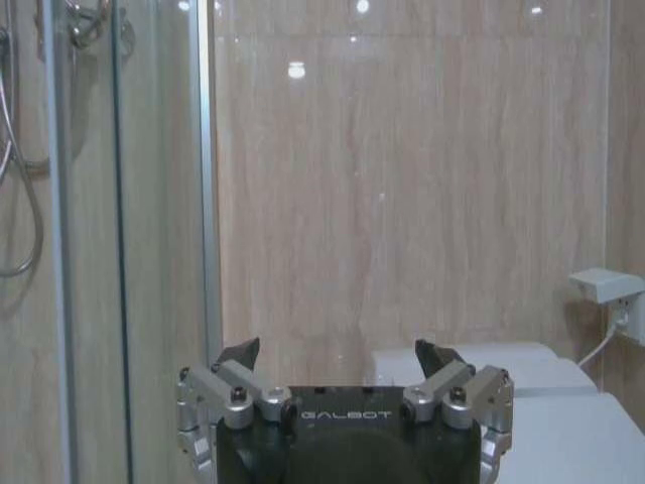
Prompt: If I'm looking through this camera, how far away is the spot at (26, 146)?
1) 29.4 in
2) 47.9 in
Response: 1

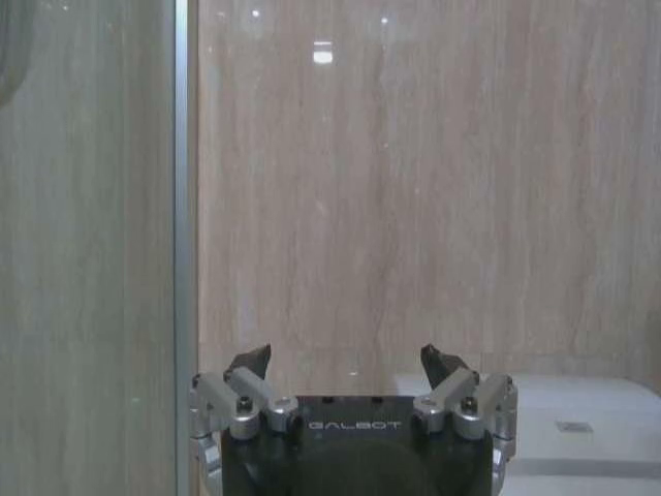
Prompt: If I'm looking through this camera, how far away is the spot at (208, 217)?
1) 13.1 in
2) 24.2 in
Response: 2

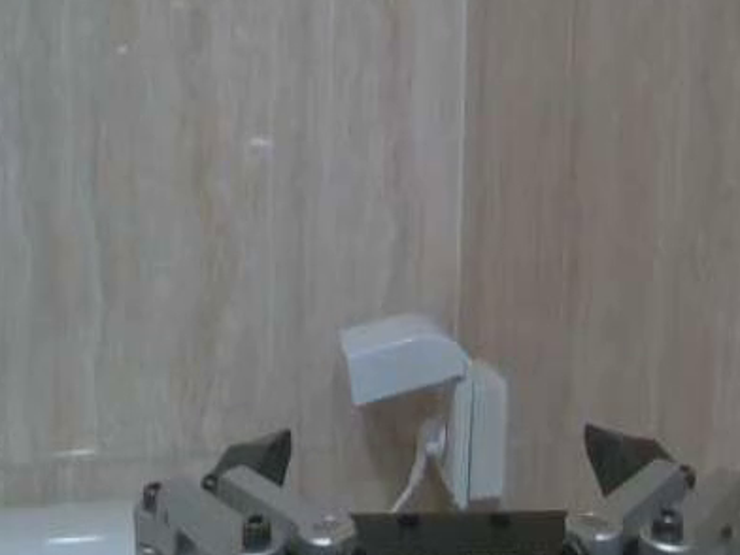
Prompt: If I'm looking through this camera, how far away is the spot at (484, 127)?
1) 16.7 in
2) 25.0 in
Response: 2

